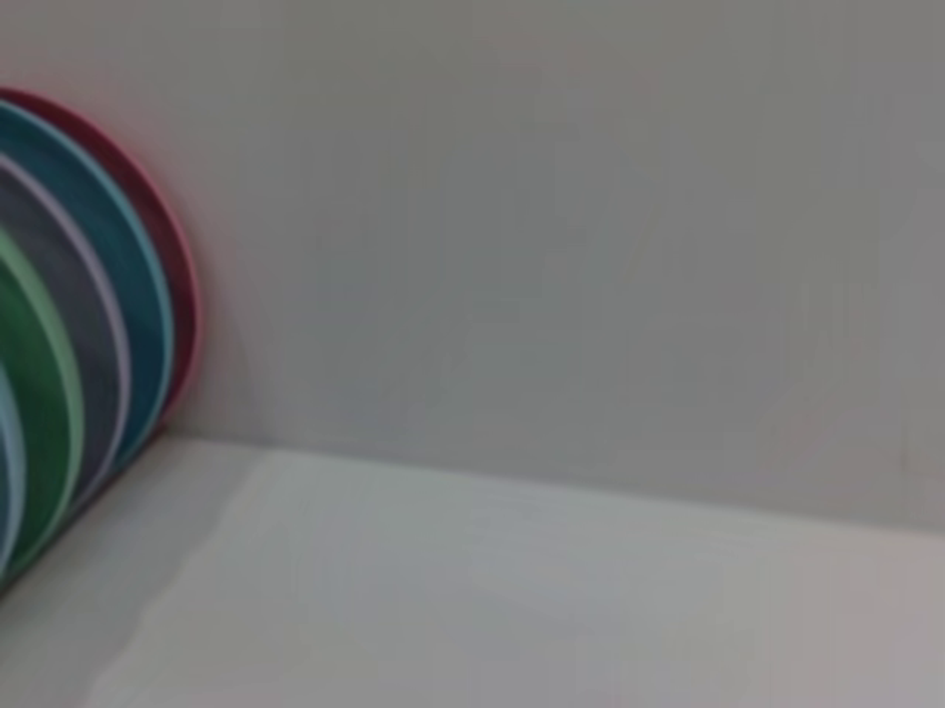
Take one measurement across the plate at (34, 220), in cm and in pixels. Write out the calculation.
True size ≈ 12.7 cm
Edge pixels: (37, 182), (113, 462)
Size in the image = √((113 − 37)² + (462 − 182)²) = 290 px
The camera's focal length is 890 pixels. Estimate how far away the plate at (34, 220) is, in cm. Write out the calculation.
Depth = focal length × true size ÷ size in the image = 890 × 12.7 ÷ 290 = 39.0 cm
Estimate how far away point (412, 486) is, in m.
0.442
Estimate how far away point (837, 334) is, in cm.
37.3
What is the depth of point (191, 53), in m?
0.398
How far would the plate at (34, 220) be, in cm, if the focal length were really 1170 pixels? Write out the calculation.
Depth = focal length × true size ÷ size in the image = 1170 × 12.7 ÷ 290 = 51.2 cm
